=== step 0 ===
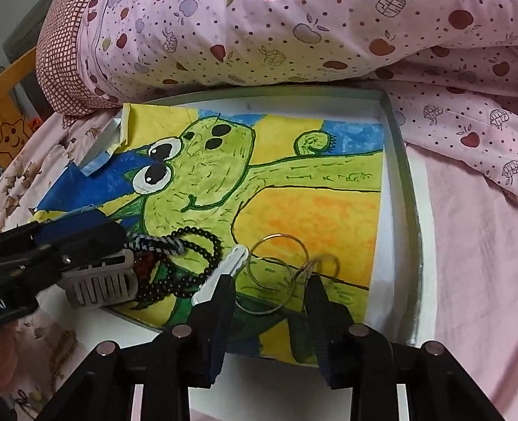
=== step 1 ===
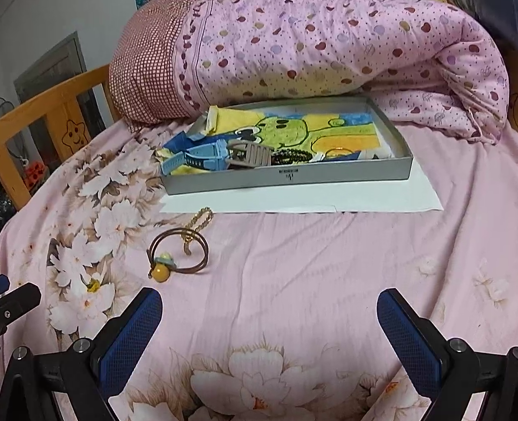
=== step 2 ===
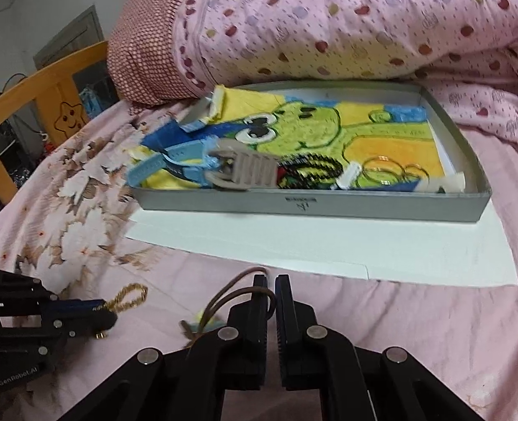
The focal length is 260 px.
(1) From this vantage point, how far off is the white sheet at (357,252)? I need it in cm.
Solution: 18.0
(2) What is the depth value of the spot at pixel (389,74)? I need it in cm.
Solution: 29.6
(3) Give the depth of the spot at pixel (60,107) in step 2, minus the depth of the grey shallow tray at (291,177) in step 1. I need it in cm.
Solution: 11.0
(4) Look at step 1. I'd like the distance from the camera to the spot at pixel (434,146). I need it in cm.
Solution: 34.9
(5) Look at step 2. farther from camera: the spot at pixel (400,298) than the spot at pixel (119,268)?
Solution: No
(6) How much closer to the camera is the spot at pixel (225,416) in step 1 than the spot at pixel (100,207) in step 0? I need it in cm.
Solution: 12.3
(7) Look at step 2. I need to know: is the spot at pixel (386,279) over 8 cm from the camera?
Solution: Yes
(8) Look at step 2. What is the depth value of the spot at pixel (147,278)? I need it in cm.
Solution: 19.8
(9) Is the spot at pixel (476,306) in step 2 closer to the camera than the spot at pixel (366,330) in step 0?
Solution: No
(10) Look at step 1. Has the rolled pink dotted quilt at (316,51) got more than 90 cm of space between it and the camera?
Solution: No
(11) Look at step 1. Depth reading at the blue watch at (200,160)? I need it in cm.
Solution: 35.4
